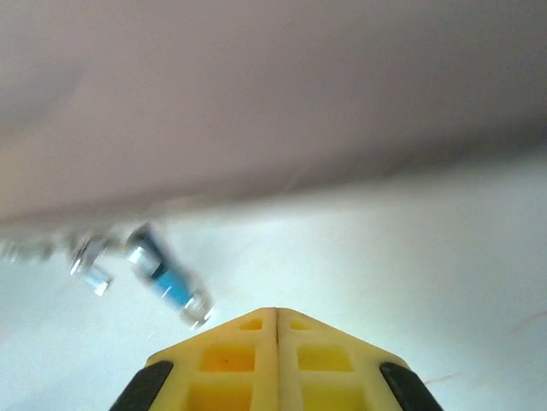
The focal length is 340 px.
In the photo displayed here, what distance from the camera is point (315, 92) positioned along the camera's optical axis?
121 millimetres

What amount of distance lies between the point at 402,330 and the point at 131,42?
0.555 feet

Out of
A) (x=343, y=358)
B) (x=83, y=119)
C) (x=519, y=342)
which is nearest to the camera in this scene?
(x=343, y=358)

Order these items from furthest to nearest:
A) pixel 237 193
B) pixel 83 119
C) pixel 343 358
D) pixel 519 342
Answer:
pixel 83 119 → pixel 237 193 → pixel 519 342 → pixel 343 358

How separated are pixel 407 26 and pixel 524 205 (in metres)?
0.065

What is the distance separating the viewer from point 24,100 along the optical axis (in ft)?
0.647

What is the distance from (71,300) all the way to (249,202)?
0.431ft

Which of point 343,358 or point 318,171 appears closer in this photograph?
point 343,358

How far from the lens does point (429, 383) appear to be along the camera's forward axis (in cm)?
11.0

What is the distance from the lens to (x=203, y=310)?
0.149 m

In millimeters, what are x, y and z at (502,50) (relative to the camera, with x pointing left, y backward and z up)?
(-67, -96, 45)

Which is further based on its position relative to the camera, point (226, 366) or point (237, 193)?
point (237, 193)

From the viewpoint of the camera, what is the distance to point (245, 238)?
137 millimetres

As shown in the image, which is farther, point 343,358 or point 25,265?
point 25,265

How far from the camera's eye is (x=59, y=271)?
19.4 centimetres

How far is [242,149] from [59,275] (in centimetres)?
14.1

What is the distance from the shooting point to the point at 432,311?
0.357ft

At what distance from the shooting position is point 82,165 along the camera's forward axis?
178mm

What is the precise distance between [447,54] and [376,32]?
0.93 inches

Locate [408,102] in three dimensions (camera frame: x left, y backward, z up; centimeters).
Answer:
(-4.4, -10.8, 3.3)

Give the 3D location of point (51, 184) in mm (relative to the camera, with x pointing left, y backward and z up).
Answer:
(127, -191, 12)

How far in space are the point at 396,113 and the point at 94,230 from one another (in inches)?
6.21

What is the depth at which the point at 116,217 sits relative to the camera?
17.0 cm
